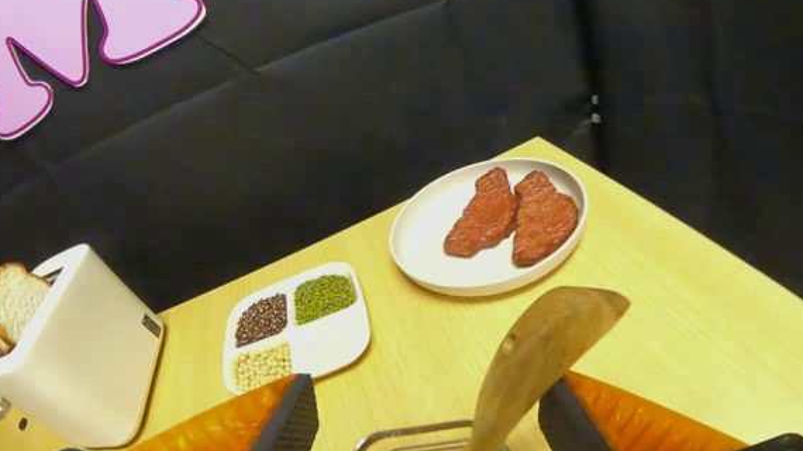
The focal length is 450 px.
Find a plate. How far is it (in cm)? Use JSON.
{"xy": [458, 275], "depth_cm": 40.3}
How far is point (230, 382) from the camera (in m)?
0.360
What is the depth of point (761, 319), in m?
0.243
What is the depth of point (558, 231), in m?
0.396
